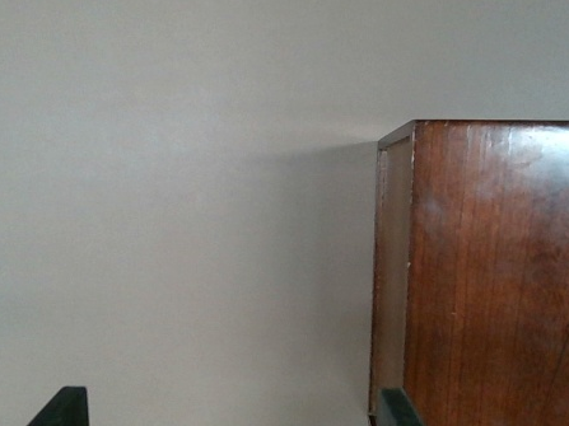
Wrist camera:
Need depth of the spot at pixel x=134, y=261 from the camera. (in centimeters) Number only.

62.6

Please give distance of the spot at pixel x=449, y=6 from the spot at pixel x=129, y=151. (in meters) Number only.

0.421

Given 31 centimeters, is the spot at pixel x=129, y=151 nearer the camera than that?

No.

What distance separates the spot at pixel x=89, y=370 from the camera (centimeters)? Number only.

63.8

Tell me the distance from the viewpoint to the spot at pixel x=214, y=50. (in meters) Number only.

0.603

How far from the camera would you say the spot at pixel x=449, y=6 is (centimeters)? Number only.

58.4

